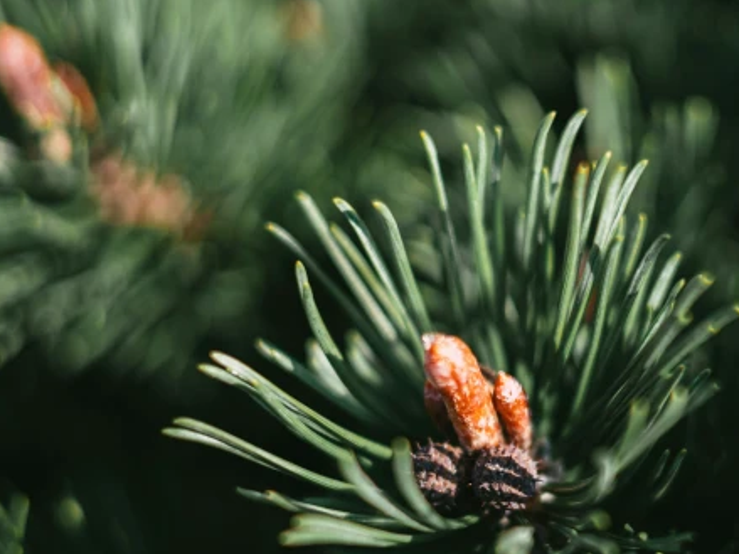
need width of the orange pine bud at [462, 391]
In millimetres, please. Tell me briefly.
Maybe 5 mm.

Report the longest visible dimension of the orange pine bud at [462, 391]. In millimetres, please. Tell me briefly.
close to 14 mm

